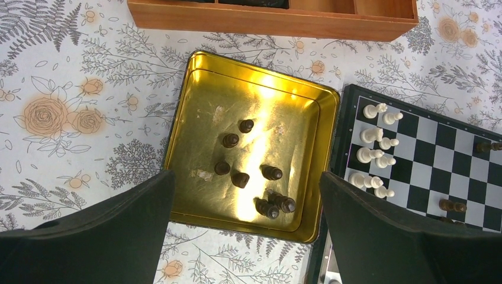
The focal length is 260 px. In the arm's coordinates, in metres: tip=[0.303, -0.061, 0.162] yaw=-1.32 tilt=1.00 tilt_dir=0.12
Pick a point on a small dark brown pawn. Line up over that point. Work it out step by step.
Small dark brown pawn: at (239, 177)
Going straight down, the gripper lands at: (224, 175)
Offset right in the image ≈ 0.016 m
Offset up in the image ≈ -0.002 m
Image right, in the arm's axes = (cos(yaw), sin(yaw)) = (cos(-1.32), sin(-1.32)) = (0.248, -0.969)
Image up, in the arm's axes = (-sin(yaw), cos(yaw)) = (0.969, 0.248)
Move = offset right * image right + offset up * image up = 0.016 * (0.248, -0.969) + (-0.002) * (0.969, 0.248) = (0.002, -0.016) m
New position = tip + move = (0.303, -0.061) + (0.002, -0.016) = (0.305, -0.077) m
Distance to move = sqrt(0.002^2 + (-0.016)^2) = 0.016 m
Lined up to begin with (within 0.02 m)? 0.016 < 0.02, so yes
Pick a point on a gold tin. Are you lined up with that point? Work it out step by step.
Gold tin: at (234, 92)
Going straight down, the gripper lands at: (224, 175)
Offset right in the image ≈ 0.013 m
Offset up in the image ≈ 0.099 m
Image right, in the arm's axes = (cos(yaw), sin(yaw)) = (cos(-1.32), sin(-1.32)) = (0.248, -0.969)
Image up, in the arm's axes = (-sin(yaw), cos(yaw)) = (0.969, 0.248)
Move = offset right * image right + offset up * image up = 0.013 * (0.248, -0.969) + 0.099 * (0.969, 0.248) = (0.099, 0.012) m
New position = tip + move = (0.303, -0.061) + (0.099, 0.012) = (0.402, -0.049) m
Distance to move = sqrt(0.099^2 + 0.012^2) = 0.100 m
Lined up (within 0.02 m)? 0.100 >= 0.02, so no
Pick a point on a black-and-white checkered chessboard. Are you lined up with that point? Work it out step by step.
Black-and-white checkered chessboard: at (440, 171)
Going straight down, the gripper lands at: (224, 175)
Offset right in the image ≈ 0.295 m
Offset up in the image ≈ 0.007 m
Image right, in the arm's axes = (cos(yaw), sin(yaw)) = (cos(-1.32), sin(-1.32)) = (0.248, -0.969)
Image up, in the arm's axes = (-sin(yaw), cos(yaw)) = (0.969, 0.248)
Move = offset right * image right + offset up * image up = 0.295 * (0.248, -0.969) + 0.007 * (0.969, 0.248) = (0.080, -0.284) m
New position = tip + move = (0.303, -0.061) + (0.080, -0.284) = (0.383, -0.345) m
Distance to move = sqrt(0.080^2 + (-0.284)^2) = 0.295 m
Lined up (within 0.02 m)? 0.295 >= 0.02, so no
